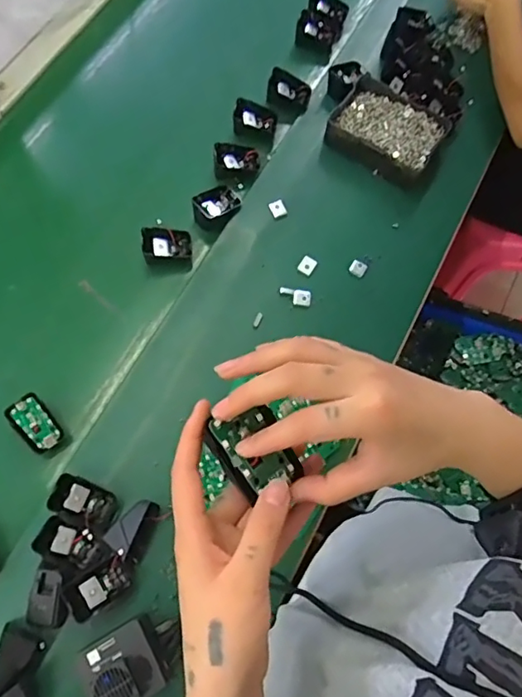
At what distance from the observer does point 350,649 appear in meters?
0.353

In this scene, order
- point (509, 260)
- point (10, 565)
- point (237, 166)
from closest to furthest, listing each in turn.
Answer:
point (10, 565), point (237, 166), point (509, 260)

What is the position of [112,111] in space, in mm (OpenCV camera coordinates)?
(-251, -399, 915)

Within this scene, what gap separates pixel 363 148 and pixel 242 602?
28.13 inches

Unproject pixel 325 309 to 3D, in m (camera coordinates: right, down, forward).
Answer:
(0.090, -0.054, 0.760)

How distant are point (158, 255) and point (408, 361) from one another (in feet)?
1.627

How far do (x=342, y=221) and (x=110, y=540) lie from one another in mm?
525

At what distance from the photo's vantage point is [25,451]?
0.673 meters

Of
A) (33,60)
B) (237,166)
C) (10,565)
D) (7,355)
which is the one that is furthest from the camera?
(33,60)

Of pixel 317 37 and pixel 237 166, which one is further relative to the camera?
pixel 317 37

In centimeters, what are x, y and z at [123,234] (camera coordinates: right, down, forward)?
(-19.7, -16.3, 77.8)

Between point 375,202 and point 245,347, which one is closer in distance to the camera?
point 245,347

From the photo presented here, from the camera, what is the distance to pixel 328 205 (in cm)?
80.1

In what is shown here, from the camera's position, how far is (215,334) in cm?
71.6

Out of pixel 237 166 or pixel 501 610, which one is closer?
pixel 501 610

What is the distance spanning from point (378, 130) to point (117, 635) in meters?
0.758

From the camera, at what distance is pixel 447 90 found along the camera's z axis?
0.872 metres

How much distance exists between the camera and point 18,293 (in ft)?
2.388

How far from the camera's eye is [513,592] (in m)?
0.270

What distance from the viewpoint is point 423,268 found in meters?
0.765

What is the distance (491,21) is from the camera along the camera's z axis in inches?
34.34

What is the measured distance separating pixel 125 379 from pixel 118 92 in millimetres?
528

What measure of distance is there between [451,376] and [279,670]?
0.663 m
